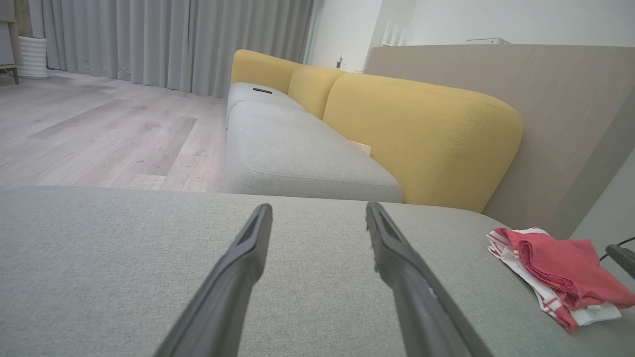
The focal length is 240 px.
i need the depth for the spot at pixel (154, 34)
2898mm
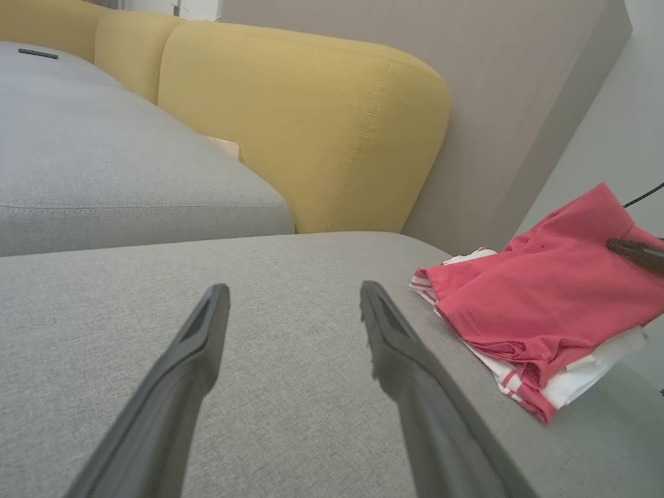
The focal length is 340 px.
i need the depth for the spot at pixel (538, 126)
748mm
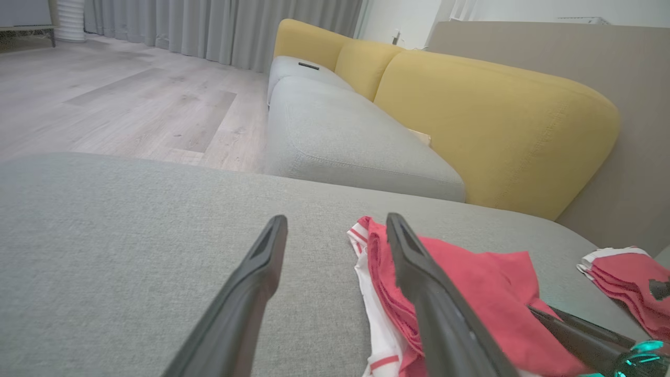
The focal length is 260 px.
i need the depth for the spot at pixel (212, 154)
1167mm
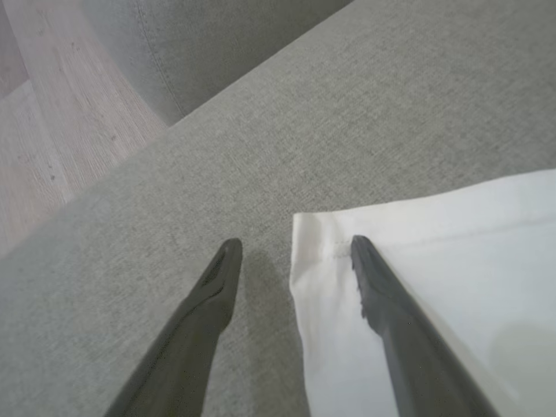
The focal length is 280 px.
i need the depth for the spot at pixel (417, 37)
122mm
